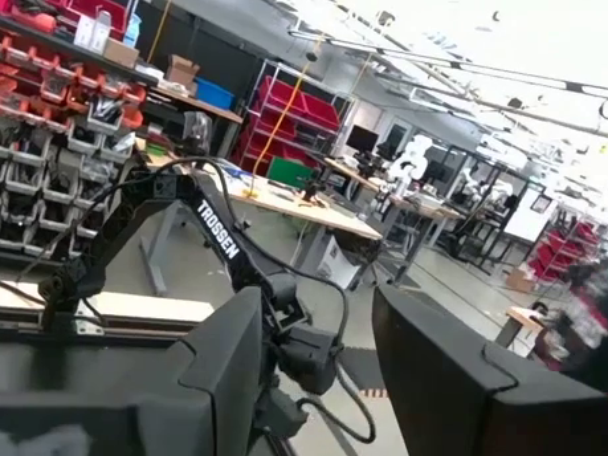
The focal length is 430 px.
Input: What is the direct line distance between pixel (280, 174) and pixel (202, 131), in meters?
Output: Around 2.069m.
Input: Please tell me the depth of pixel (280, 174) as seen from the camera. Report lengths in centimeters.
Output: Around 487.6cm.
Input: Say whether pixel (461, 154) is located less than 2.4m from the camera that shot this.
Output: Nope.
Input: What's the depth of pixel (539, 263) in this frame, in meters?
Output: Around 5.372m.
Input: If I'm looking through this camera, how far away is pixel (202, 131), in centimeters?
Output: Around 284.9cm.
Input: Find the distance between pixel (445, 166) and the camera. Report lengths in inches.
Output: Around 214.5in.
